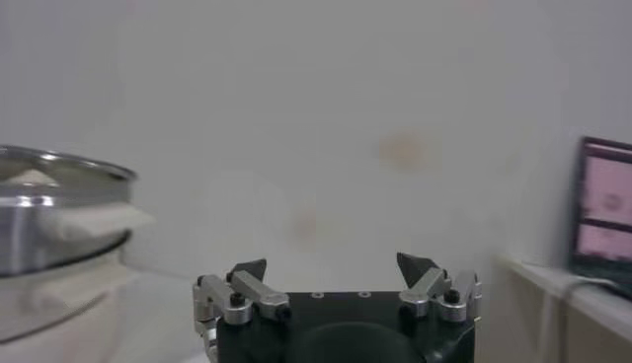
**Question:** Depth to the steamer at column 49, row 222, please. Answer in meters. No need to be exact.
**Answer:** approx. 0.26 m

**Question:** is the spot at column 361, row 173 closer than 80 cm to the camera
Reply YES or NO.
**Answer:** YES

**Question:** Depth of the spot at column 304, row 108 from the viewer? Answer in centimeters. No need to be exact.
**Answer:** approx. 62 cm

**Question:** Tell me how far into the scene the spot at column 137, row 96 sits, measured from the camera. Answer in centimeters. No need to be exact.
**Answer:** approx. 62 cm

